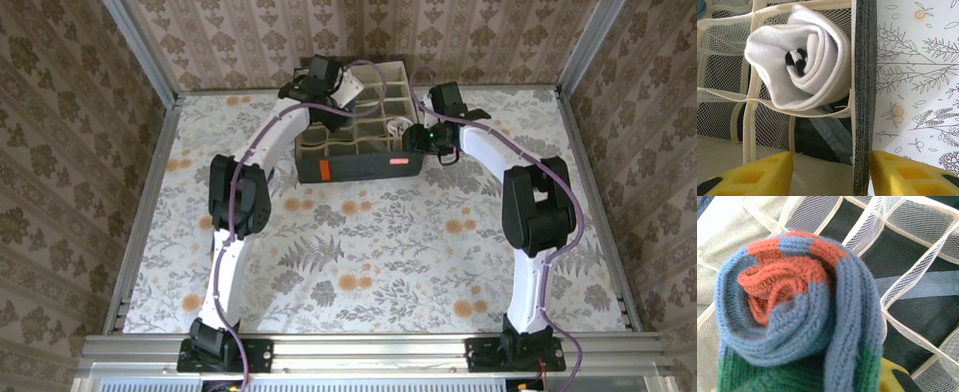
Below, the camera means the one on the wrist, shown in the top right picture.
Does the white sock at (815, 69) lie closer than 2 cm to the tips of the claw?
no

